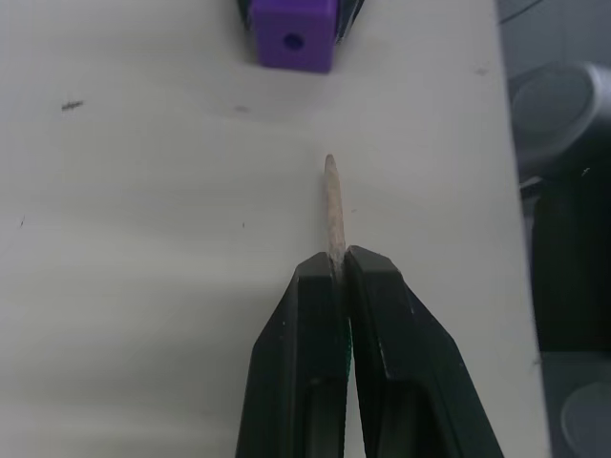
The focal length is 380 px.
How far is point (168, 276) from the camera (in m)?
0.117
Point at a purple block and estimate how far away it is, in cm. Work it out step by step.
Location: (293, 29)
Opposite edges: (255, 36), (334, 36)
Span in the image = 334 - 255 = 79 px
Actual span: about 2.7 cm
Depth = focal length * actual span / span in the image = 380 * 2.7 / 79 = 13.0 cm
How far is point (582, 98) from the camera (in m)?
0.284
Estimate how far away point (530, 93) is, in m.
0.315
